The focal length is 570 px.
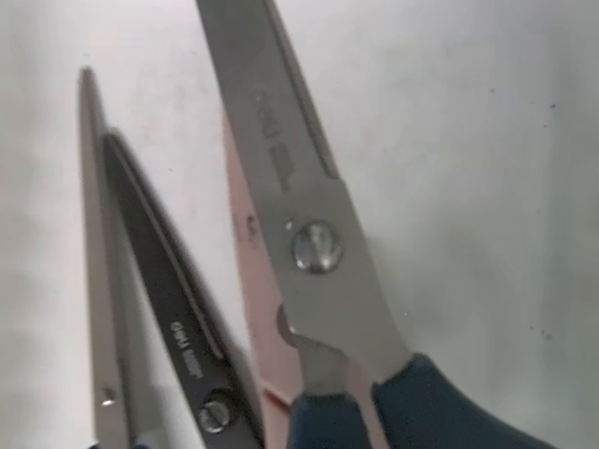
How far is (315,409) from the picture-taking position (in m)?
0.091

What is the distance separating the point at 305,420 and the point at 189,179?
76 millimetres

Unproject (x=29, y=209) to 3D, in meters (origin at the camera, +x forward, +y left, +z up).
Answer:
(0.144, 0.072, 0.004)

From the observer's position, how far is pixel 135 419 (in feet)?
0.473

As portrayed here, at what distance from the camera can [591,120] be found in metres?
0.138

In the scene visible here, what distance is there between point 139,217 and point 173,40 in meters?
0.044

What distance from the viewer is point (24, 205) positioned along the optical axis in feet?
0.468

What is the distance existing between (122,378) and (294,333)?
6.8cm

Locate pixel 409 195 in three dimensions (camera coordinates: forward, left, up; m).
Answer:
(0.143, -0.026, 0.006)

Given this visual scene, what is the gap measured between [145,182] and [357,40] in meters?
0.063

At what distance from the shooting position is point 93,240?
0.144 m

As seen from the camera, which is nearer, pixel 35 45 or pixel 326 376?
pixel 326 376

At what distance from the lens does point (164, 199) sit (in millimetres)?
148

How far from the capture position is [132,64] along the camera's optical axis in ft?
0.488

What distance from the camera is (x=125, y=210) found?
143 mm

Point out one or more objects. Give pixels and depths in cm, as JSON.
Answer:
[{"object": "navy-handled scissors", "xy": [299, 184], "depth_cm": 9.6}]
